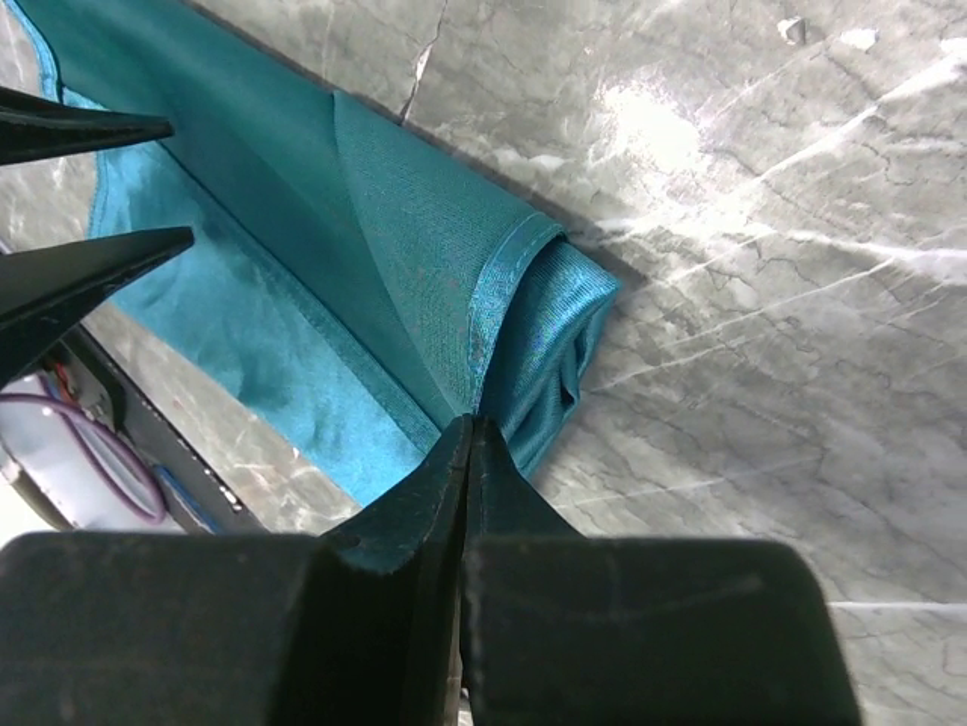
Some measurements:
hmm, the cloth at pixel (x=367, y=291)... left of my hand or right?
Left
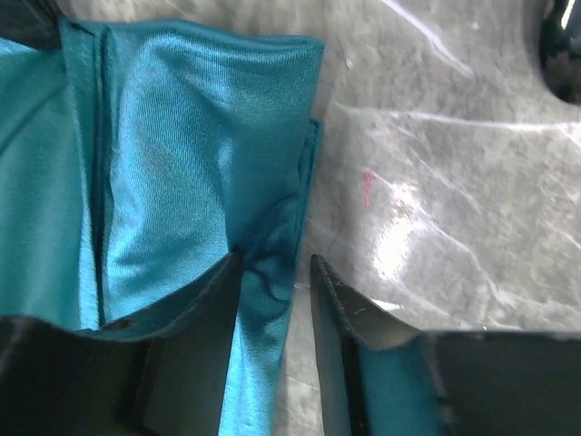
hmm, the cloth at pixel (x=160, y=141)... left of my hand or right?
Left
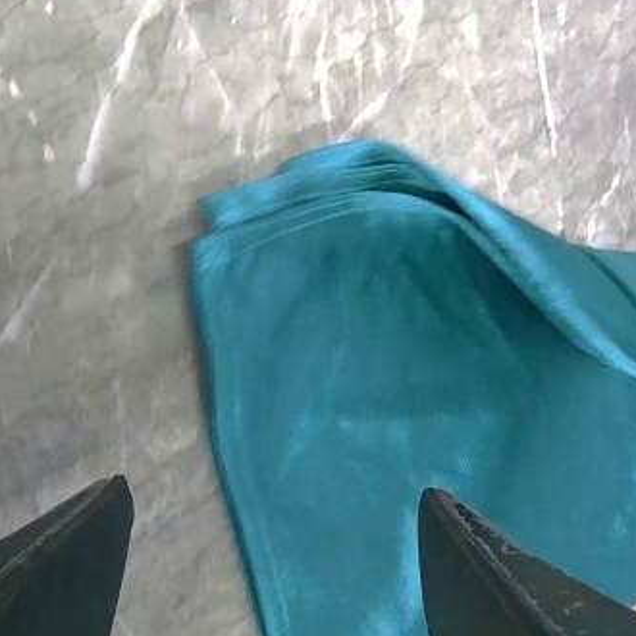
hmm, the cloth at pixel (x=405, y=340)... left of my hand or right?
Right
